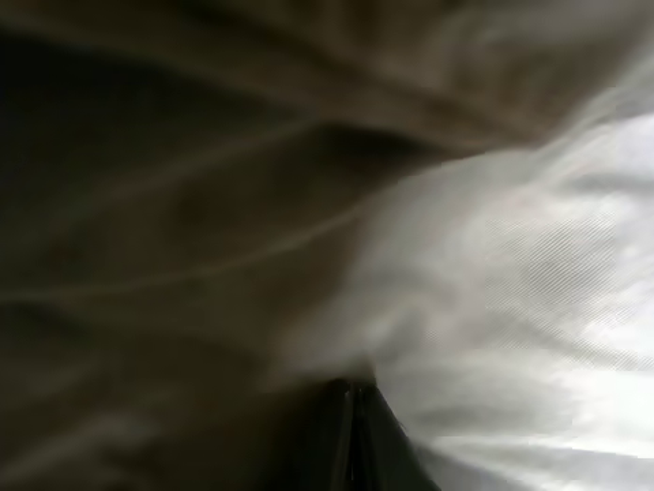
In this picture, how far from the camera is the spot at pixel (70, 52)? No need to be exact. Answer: 9 centimetres
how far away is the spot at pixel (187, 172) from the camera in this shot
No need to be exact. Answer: 9 centimetres
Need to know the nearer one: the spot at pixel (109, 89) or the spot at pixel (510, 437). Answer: The spot at pixel (109, 89)
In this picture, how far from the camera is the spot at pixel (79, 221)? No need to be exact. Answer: 9 centimetres
